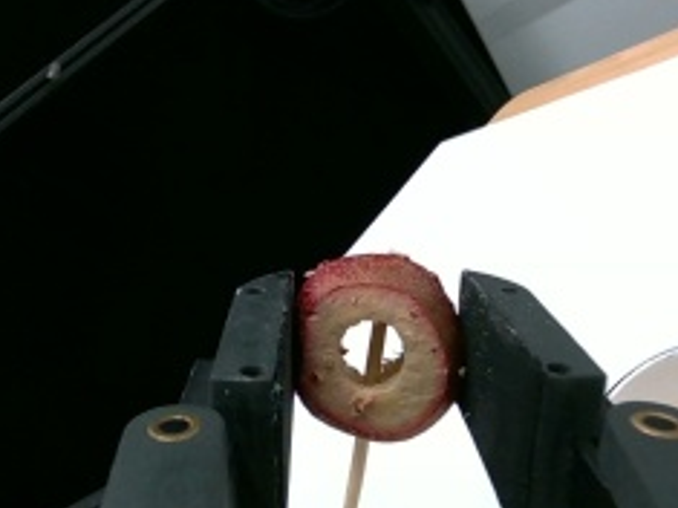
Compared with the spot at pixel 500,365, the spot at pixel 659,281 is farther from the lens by 0.160 m.
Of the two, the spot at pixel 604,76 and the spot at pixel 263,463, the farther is the spot at pixel 604,76.
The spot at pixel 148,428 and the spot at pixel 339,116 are 1.449 m apart.
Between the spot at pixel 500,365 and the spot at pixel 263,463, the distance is 0.033 m.
